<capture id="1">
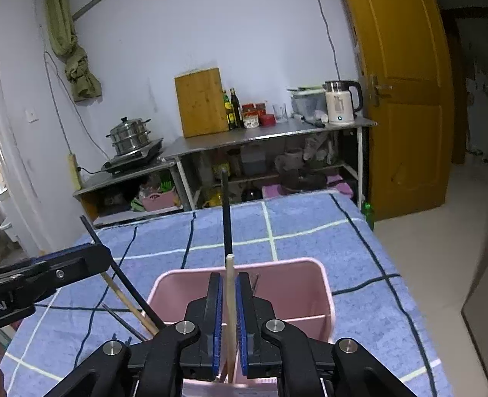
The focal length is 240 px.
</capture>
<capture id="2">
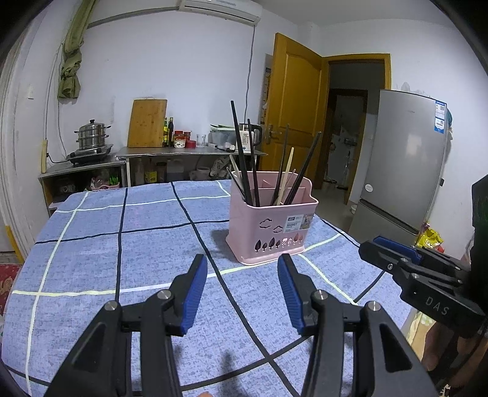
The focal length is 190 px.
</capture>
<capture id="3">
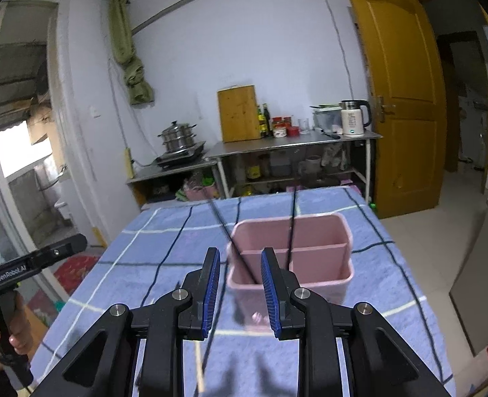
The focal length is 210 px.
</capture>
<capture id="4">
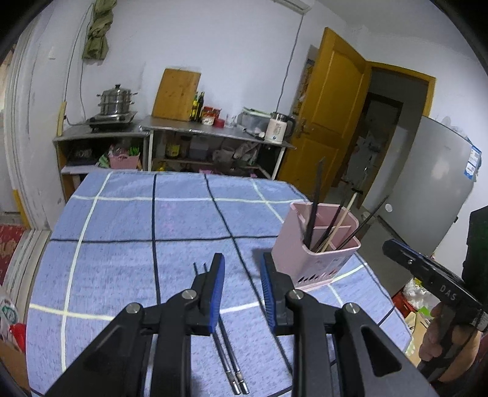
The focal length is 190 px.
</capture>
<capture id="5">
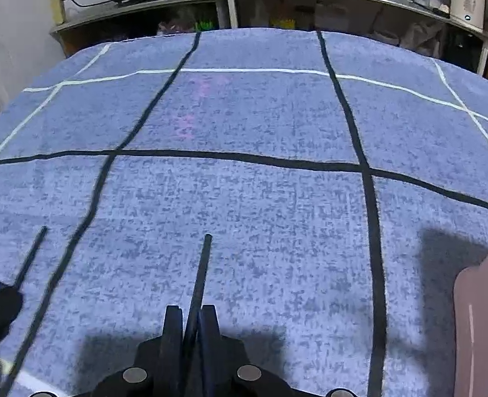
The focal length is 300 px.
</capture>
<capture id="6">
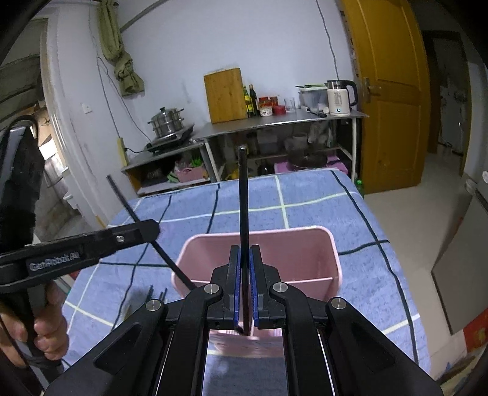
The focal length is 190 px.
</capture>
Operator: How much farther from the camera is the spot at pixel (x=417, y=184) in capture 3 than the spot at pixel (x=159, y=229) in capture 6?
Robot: 1154 mm
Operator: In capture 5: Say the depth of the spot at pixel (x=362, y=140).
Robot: 200 mm
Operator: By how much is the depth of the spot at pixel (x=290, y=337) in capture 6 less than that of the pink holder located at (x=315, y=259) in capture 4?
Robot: 219 mm
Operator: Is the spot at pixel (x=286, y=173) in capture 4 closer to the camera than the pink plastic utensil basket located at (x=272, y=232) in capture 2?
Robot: No
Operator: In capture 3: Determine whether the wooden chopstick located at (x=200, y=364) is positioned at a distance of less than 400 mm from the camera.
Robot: Yes
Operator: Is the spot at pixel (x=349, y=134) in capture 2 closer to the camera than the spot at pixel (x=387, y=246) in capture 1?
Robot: No
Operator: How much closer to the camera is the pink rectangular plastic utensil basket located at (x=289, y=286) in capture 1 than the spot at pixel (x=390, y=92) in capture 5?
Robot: 65 mm
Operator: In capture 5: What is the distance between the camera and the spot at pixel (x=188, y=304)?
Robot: 126 mm
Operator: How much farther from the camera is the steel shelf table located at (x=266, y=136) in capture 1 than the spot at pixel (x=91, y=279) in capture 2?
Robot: 958 mm
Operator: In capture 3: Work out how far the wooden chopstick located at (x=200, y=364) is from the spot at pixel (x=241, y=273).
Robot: 156 mm
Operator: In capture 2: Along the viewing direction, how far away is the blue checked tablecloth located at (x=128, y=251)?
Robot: 298 mm
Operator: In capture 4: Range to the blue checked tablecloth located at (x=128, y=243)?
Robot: 309 mm
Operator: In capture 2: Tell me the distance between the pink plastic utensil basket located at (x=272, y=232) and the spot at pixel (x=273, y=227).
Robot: 10 mm
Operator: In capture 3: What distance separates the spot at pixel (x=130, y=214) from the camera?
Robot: 1447 mm
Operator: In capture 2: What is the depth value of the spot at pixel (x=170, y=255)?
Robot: 311 mm
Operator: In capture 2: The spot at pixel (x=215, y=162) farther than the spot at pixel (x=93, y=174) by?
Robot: 623 mm
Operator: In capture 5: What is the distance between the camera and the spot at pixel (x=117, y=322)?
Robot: 119 mm
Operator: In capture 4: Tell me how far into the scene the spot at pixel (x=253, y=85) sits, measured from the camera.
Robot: 1456 mm
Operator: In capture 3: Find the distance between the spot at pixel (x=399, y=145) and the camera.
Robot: 1202 mm
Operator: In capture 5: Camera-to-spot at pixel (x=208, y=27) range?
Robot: 1002 mm
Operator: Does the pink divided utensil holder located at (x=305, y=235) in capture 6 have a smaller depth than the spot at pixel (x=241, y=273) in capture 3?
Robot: Yes
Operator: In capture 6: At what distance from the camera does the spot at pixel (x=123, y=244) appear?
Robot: 120 mm
